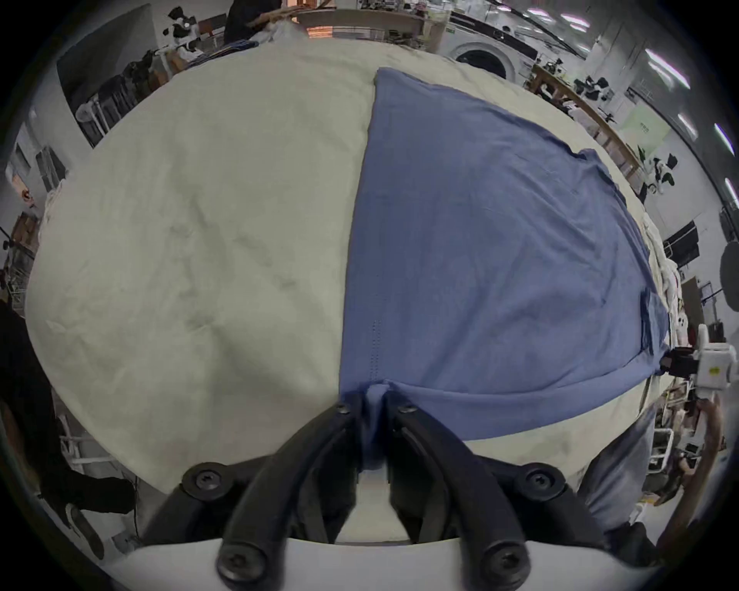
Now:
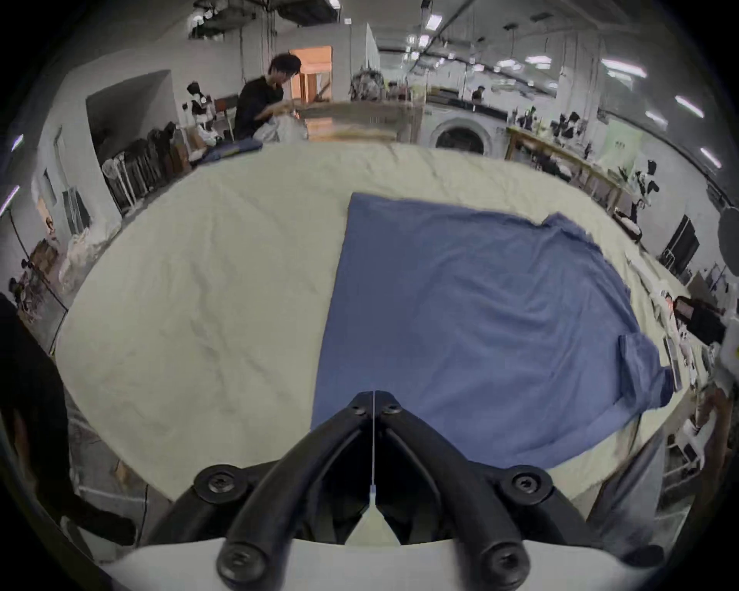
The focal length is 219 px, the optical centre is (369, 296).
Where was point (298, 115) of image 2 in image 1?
[299, 21]
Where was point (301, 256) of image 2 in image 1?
[318, 113]
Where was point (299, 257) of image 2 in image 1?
[315, 115]
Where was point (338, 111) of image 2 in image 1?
[347, 18]
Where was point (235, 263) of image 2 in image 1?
[225, 128]
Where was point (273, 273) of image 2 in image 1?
[278, 130]
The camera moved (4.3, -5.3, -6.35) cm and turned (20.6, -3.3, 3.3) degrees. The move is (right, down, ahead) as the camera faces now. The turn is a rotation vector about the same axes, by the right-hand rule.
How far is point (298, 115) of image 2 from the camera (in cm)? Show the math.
Match in image 1: (299, 21)
Lens distortion: too large to triangulate
Estimated depth ~ 112.5 cm
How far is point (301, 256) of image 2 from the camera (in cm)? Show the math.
Match in image 1: (318, 113)
Lens distortion: too large to triangulate
Estimated depth ~ 28.0 cm
